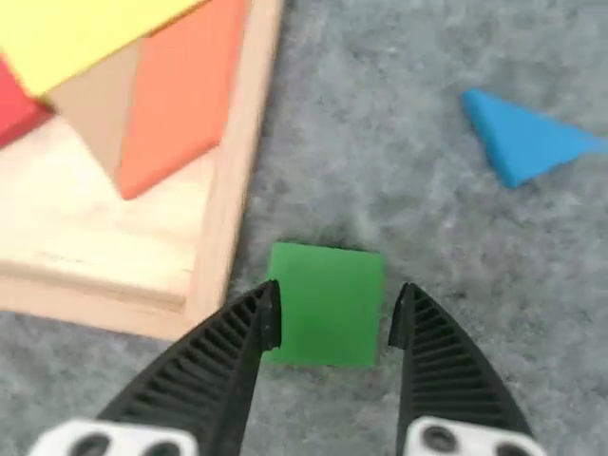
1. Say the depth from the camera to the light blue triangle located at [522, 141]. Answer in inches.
About 5.6 inches from the camera.
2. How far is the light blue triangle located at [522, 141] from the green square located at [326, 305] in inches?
My estimate is 3.3 inches.
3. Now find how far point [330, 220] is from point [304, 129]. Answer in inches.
~1.3 inches
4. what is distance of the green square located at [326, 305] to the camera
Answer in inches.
The green square located at [326, 305] sits about 5.3 inches away.
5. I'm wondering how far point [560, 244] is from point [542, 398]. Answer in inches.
2.1 inches or so.
